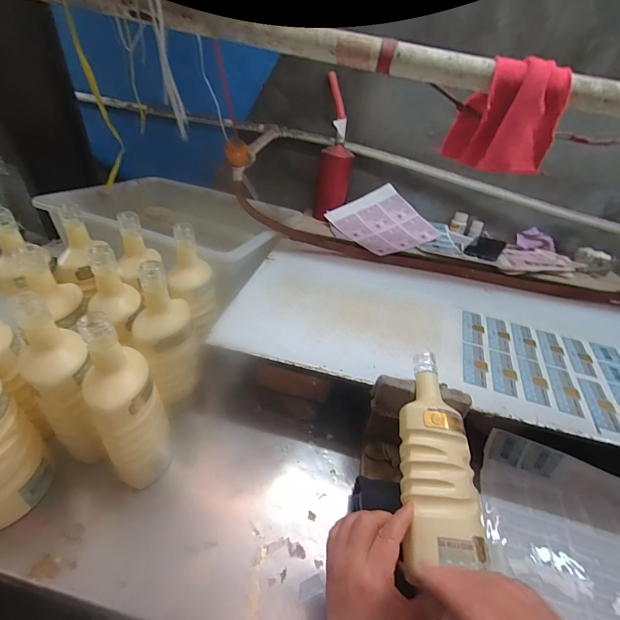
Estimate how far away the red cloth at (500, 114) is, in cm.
52.8
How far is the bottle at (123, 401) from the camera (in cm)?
41.9
